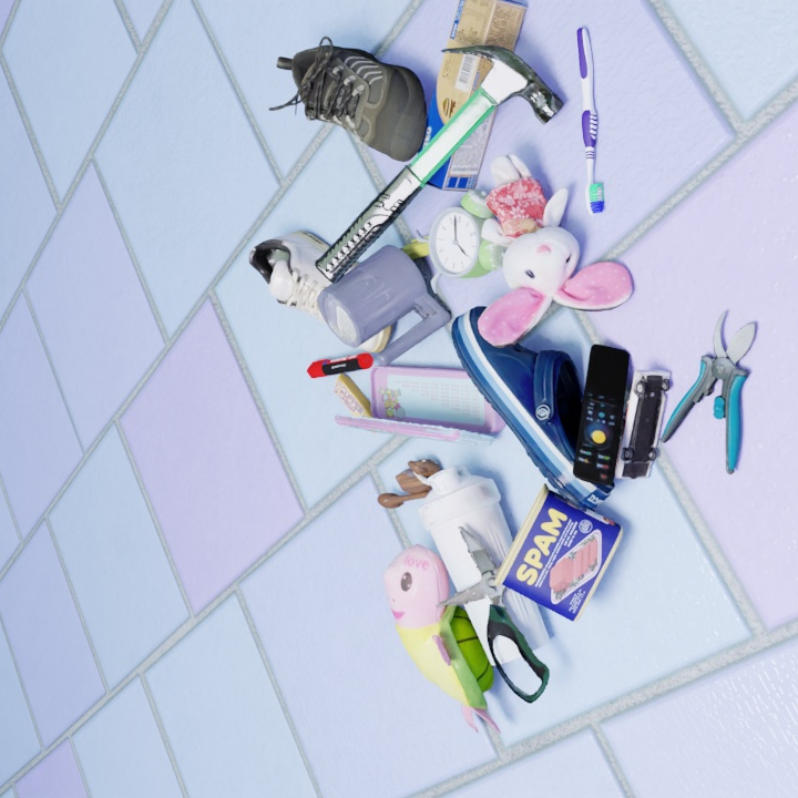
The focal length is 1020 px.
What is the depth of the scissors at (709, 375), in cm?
95.8
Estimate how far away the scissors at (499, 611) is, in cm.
108.7
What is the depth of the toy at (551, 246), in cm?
104.4
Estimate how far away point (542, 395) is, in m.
1.008
